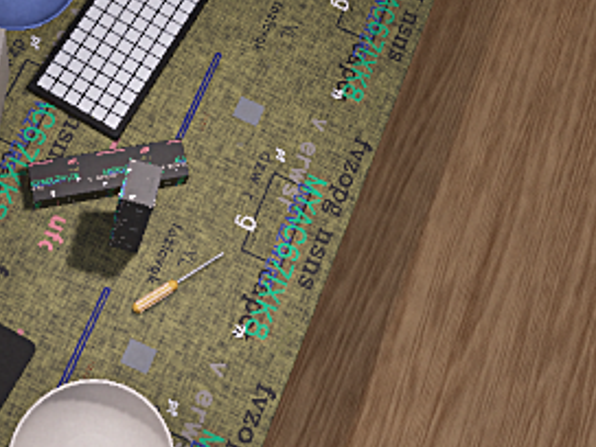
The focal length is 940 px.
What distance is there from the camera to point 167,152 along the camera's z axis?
3.691ft

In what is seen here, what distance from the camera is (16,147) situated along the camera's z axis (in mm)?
1116

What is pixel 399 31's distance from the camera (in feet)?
4.24

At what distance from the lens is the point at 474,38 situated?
2091 mm

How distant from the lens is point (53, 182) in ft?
3.54
